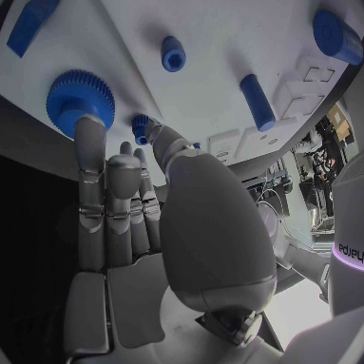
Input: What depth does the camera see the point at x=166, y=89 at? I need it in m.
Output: About 0.086 m.
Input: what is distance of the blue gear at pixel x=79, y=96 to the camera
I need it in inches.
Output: Its depth is about 2.6 in.
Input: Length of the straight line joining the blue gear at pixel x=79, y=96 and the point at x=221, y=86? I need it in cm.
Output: It's about 11.2 cm.
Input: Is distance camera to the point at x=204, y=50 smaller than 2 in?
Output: No
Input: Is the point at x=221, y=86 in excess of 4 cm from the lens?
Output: Yes
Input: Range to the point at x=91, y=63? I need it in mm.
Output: Roughly 58 mm from the viewpoint.
